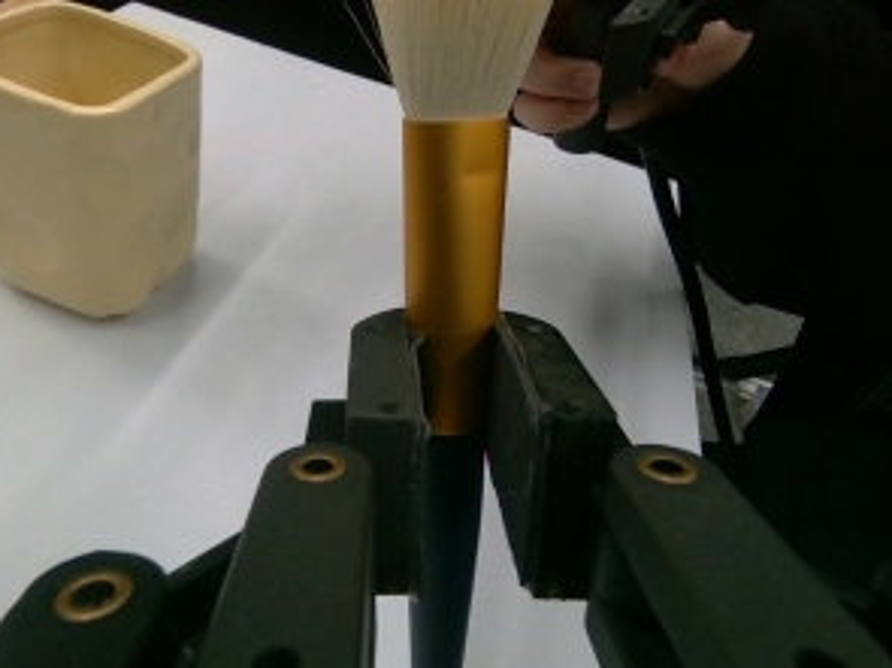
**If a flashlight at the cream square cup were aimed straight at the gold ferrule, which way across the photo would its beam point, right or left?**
right

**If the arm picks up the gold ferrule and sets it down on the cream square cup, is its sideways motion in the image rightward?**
no

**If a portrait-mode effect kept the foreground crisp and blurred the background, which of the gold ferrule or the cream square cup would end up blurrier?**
the cream square cup

